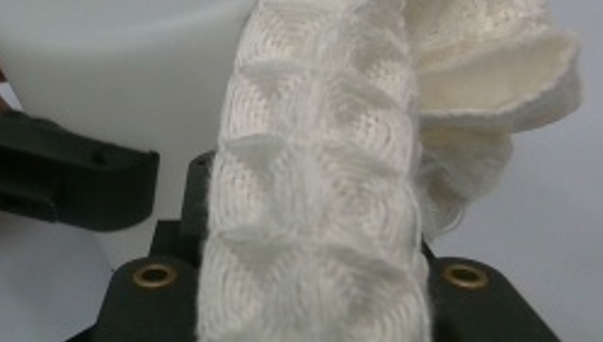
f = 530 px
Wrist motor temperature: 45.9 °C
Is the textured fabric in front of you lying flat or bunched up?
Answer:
It is bunched up, with loose folds at the upper right.
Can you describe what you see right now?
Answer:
I see a white, textured piece of fabric close to the camera, with dark gripper parts around it and a smooth, pale rounded object behind it on the left.
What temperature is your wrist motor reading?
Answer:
My wrist motor is reading 45.9 °C.
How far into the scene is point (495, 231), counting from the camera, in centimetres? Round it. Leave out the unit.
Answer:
20
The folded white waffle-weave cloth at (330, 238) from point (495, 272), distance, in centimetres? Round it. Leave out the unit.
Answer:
3
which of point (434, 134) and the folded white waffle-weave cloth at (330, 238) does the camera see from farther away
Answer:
point (434, 134)
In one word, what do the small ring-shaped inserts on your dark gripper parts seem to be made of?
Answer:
Brass
